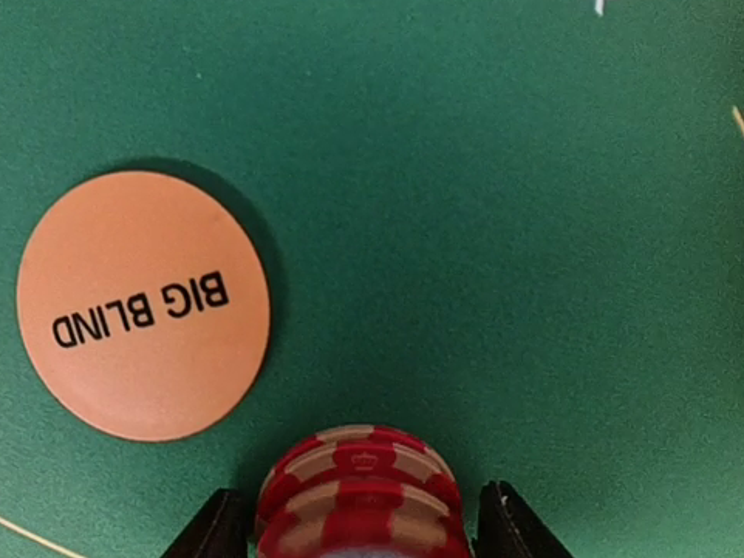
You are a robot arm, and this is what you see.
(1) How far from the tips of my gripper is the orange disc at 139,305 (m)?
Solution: around 0.057 m
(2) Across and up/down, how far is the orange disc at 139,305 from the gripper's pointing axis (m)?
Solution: 0.040 m left; 0.039 m up
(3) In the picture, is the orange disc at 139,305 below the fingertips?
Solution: no
